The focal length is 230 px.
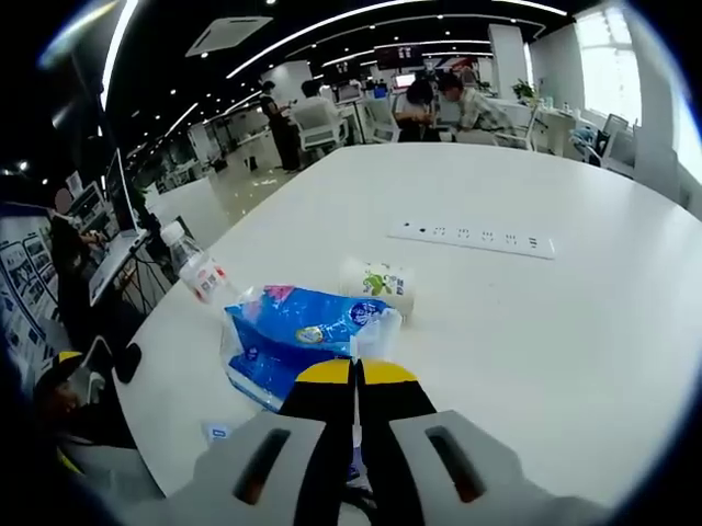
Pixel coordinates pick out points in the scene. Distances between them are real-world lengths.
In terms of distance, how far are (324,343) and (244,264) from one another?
1.235ft

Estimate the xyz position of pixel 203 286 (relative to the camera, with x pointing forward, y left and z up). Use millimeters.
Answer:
(263, 205, -38)

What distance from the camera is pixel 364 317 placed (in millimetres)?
145

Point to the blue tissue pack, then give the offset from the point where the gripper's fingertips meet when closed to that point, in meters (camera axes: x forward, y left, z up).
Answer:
(296, 334), offset (0.016, 0.050, 0.005)

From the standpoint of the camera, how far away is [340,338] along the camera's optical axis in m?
0.131

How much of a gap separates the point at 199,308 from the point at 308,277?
9.36 inches

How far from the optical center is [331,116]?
2.297m

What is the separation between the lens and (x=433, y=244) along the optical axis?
0.359 meters

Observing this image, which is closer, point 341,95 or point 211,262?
point 211,262

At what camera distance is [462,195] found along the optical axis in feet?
1.492

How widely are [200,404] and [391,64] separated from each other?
3.376 m

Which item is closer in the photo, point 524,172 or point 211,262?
point 211,262

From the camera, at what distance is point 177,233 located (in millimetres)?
231

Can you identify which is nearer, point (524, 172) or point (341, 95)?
point (524, 172)

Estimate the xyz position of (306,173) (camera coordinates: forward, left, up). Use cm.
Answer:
(79.0, 17.7, 30.9)

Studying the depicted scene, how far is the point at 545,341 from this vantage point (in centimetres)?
18.8

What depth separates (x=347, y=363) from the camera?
10.3 cm

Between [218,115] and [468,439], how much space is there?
21.250 feet
